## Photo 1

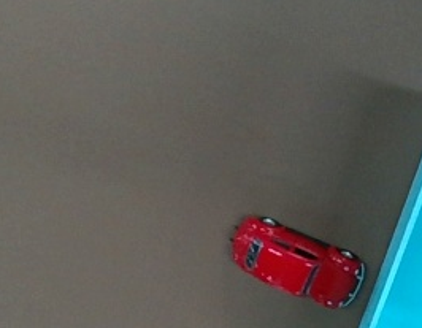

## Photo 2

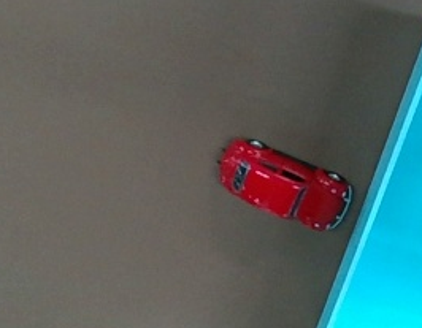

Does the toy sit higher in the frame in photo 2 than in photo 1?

yes

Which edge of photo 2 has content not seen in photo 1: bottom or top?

bottom

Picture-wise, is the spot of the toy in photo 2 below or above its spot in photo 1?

above

